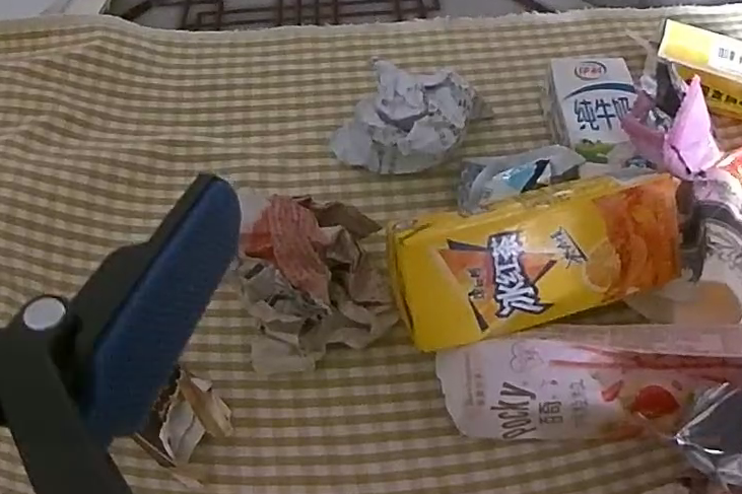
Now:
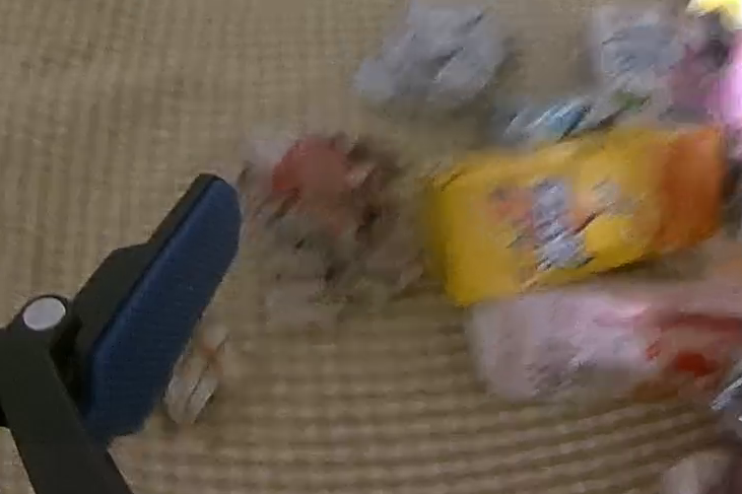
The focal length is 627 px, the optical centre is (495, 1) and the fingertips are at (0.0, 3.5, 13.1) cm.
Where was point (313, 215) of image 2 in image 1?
[288, 271]
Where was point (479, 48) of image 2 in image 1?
[445, 108]
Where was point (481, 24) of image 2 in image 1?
[447, 85]
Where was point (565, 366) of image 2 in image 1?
[531, 408]
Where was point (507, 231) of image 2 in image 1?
[467, 281]
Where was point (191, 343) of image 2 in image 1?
[182, 382]
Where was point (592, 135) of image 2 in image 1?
[551, 188]
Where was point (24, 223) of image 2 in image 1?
[32, 279]
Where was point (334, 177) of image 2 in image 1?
[307, 234]
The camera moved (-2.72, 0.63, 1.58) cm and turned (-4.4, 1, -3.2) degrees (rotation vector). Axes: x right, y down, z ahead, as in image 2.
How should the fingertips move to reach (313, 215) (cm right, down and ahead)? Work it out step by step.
Same point in image 1: (288, 271)
Lens distortion: too large to triangulate
Depth ≈ 23.8 cm
Right of the camera ≈ -7.5 cm
Down from the camera ≈ 8.8 cm
From the fingertips = (right, down, depth) − fingertips = (-7.5, 8.8, 23.8) − (0.0, 3.5, 13.1) = (-7.5, 5.3, 10.7) cm
Would closing now pinch that exact spot? no
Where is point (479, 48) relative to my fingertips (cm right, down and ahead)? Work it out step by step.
Same point in image 1: (445, 108)
Lens distortion: small
Corrected for the turn = (445, 108) rotated by (4.4, -1, 3.2) degrees = (430, 56)
Parallax in x = 430 − 479 = -49 px
Pixels from centre = 430 − 495 = -65 px
Depth = (focal length × move right − pixels from centre × move ahead) ÷ parallax = (627 × (-2.72) − (-65) × 1.58) ÷ (-49) = (-1705.44 − (-102.7)) ÷ (-49) = -1602.74 ÷ (-49) = 32.7 cm
Right of the camera = (x − centre x) × depth ÷ focal length = (479 − 495) × 32.7 ÷ 627 = -0.8 cm
Down from the camera = (y − centre y) × depth ÷ focal length = (48 − 1) × 32.7 ÷ 627 = 2.5 cm
From the fingertips = (right, down, depth) − fingertips = (-0.8, 2.5, 32.7) − (0.0, 3.5, 13.1) = (-0.8, -1.0, 19.6) cm
Would closing now pinch that exact spot? no
